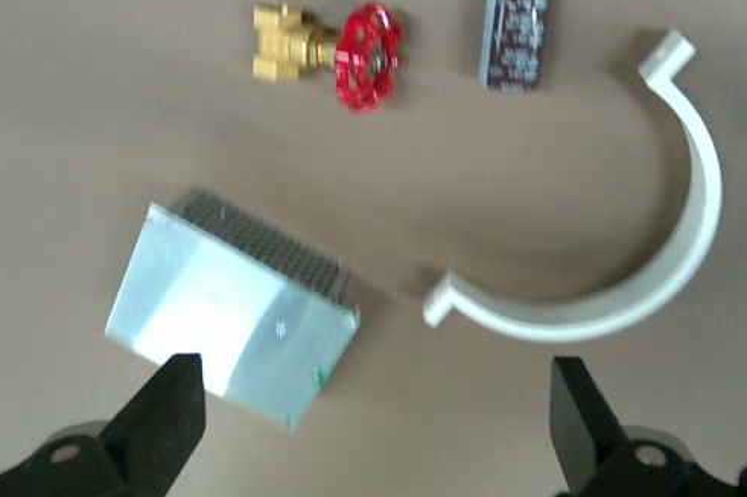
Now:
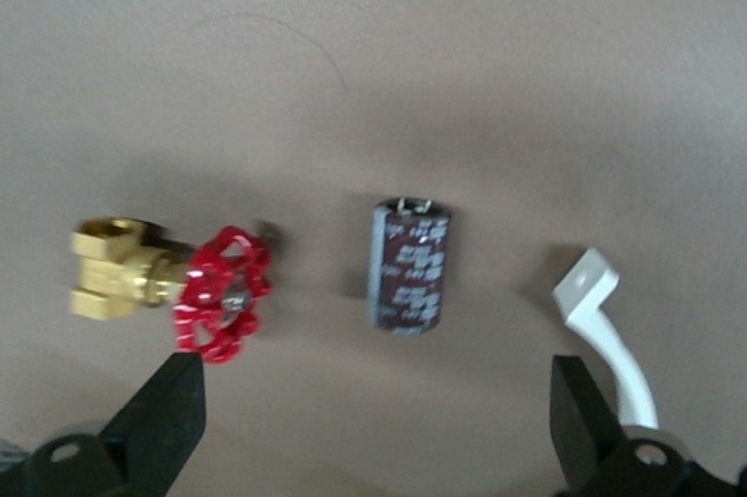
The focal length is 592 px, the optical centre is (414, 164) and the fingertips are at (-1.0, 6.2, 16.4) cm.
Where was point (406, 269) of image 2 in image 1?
[513, 35]
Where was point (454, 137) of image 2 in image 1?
out of view
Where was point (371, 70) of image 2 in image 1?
out of view
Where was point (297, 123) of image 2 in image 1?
out of view
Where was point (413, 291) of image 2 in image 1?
[518, 54]
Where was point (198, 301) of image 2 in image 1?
[351, 54]
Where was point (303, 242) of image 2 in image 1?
[427, 24]
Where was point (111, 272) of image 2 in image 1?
[281, 42]
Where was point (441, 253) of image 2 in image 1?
[542, 25]
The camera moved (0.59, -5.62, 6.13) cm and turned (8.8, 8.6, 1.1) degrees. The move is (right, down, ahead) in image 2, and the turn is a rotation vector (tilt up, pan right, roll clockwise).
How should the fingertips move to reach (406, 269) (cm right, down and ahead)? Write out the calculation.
Match in image 1: (513, 35)
Lens distortion: small
Corrected for the turn = (513, 35) rotated by (-8.8, -8.6, -1.1) degrees = (420, 128)
Disparity in y = 128 - 269 = -141 px
Pixels from centre = 128 - 164 = -36 px
Depth = (focal length * move down - pixels from centre * move ahead) / disparity = (592 * (-5.62) - (-36) * 6.13) / (-141) = (-3327.04 - (-220.68)) / (-141) = -3106.36 / (-141) = 22.0 cm
Right of the camera = (x - centre x) * depth / focal length = (406 - 414) * 22.0 / 592 = -0.3 cm
Down from the camera = (y - centre y) * depth / focal length = (269 - 164) * 22.0 / 592 = 3.9 cm
Offset = (right, down, depth) - fingertips = (-0.3, 3.9, 22.0) - (-1.0, 6.2, 16.4) = (0.7, -2.3, 5.6) cm
Would closing now pinch that exact spot? no
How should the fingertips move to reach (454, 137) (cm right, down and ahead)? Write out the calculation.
Match in image 1: out of view, so can't triangulate
Estimated depth: about 23.8 cm
Right of the camera = (x - centre x) * depth / focal length = (454 - 414) * 23.8 / 592 = 1.6 cm
Down from the camera = (y - centre y) * depth / focal length = (137 - 164) * 23.8 / 592 = -1.1 cm
Offset = (right, down, depth) - fingertips = (1.6, -1.1, 23.8) - (-1.0, 6.2, 16.4) = (2.6, -7.3, 7.4) cm
Would closing now pinch that exact spot? no
